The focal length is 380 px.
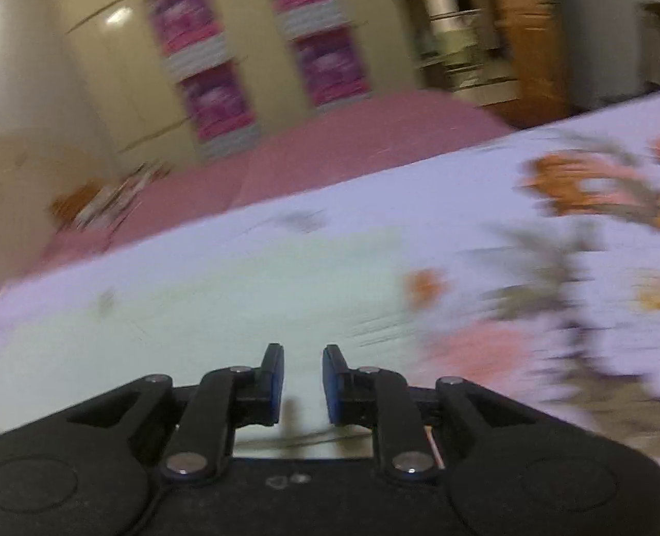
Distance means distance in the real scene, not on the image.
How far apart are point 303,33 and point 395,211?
2.294 metres

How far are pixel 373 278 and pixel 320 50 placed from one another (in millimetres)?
2376

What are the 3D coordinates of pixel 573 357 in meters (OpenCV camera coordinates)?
(0.121, 0.044, 0.160)

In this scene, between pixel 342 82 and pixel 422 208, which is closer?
pixel 422 208

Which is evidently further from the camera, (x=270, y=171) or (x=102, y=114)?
(x=102, y=114)

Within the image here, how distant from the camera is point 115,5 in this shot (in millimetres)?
1753

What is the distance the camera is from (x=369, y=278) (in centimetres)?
25.3

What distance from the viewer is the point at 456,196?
31.0cm

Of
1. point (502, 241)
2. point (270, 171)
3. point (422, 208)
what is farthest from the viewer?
point (270, 171)

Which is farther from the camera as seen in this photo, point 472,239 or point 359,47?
point 359,47

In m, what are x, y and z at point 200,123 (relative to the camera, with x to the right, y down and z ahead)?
(-0.843, -0.955, 2.307)

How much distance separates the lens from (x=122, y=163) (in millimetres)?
2336

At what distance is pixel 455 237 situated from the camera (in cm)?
26.5

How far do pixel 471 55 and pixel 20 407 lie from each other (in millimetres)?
4585

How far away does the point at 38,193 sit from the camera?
1.421 meters

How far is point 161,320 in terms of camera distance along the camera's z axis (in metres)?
0.276

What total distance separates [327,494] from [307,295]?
0.204 m

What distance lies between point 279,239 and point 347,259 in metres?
0.078

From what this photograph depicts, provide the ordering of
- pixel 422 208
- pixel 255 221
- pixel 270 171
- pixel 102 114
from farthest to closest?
pixel 102 114, pixel 270 171, pixel 255 221, pixel 422 208

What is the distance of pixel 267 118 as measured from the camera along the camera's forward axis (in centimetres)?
236.1

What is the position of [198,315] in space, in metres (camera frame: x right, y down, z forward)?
(-0.096, 0.035, 0.269)

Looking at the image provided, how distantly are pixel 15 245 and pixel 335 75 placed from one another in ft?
6.833

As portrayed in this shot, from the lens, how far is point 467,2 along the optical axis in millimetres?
3879
